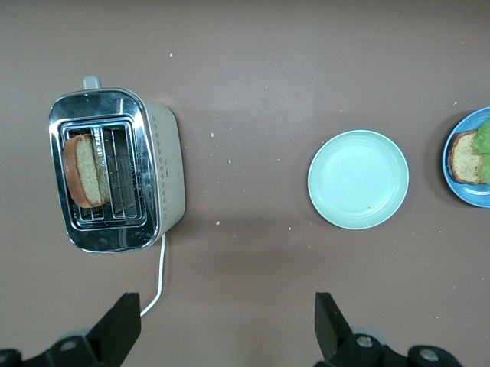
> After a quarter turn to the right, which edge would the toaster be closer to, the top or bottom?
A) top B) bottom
A) top
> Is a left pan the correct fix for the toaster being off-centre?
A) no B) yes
B) yes
